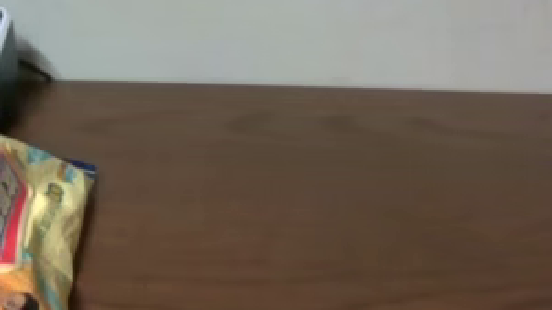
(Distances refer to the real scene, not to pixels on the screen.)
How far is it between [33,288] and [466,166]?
1.135ft

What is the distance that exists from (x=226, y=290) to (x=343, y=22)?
327mm

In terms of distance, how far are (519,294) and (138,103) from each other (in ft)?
1.16

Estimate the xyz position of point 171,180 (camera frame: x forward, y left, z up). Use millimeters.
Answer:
(442, 79, -19)

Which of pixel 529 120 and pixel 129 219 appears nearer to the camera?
pixel 129 219

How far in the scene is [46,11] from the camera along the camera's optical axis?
0.56m

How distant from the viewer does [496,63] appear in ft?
2.01

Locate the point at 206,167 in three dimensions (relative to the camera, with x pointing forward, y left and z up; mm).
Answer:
(461, 55, -10)

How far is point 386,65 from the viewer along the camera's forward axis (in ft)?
1.99

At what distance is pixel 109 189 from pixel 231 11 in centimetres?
23.2

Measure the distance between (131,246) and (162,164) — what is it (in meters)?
0.10

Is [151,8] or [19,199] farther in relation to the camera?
[151,8]

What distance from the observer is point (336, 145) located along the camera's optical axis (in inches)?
19.86

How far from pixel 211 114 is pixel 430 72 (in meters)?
0.22

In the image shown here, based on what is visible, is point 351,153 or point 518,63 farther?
point 518,63

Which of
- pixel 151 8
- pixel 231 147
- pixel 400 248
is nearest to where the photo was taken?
pixel 400 248

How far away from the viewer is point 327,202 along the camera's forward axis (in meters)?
0.43

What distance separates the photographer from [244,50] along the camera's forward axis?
1.936ft

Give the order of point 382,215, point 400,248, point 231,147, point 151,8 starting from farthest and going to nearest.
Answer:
1. point 151,8
2. point 231,147
3. point 382,215
4. point 400,248

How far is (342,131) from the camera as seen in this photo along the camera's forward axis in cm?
52.8

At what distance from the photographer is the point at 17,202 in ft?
1.01

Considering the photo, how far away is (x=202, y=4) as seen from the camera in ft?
1.86

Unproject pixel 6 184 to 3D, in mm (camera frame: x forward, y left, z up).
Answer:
(311, 149, -16)
